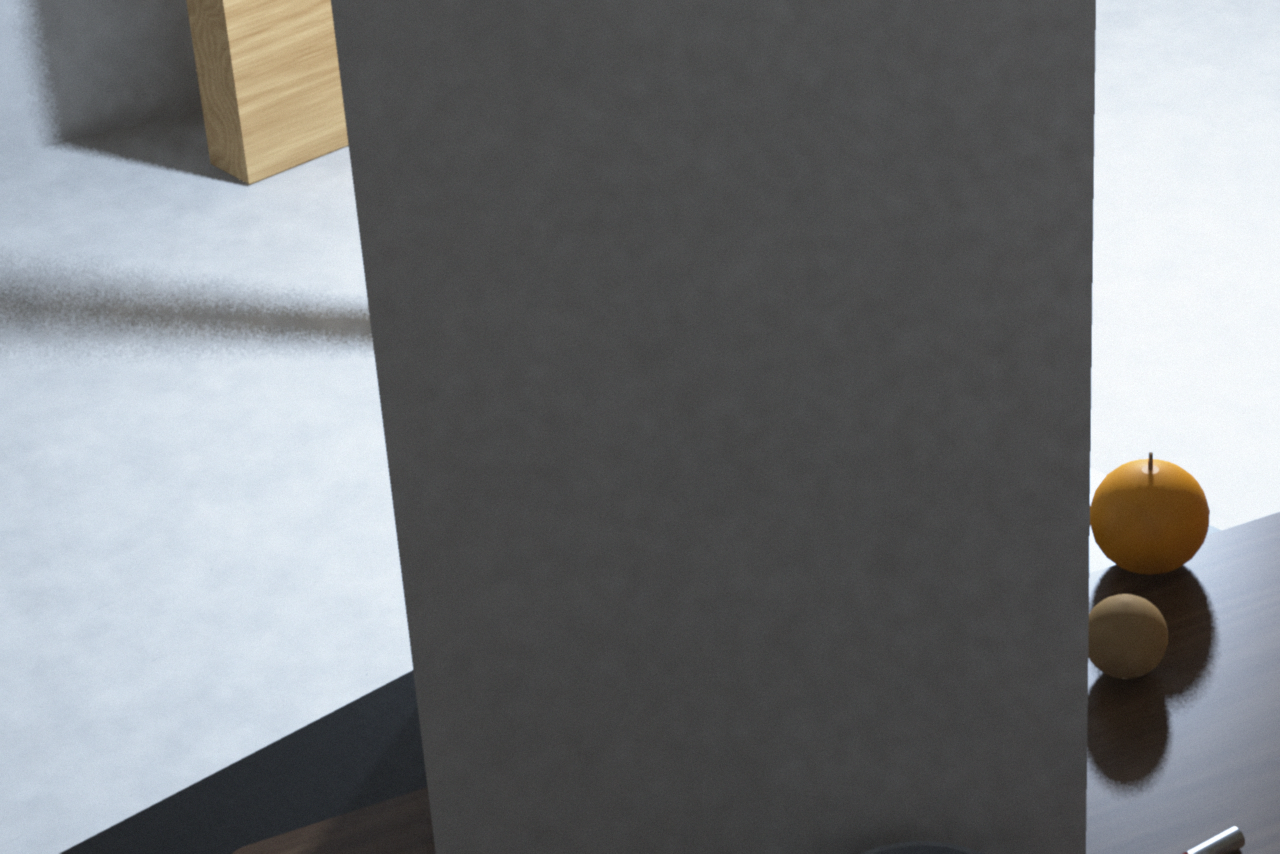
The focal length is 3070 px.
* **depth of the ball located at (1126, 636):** 1.53 m
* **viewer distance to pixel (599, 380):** 1.18 m
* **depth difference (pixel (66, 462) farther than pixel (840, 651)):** 1.84 m
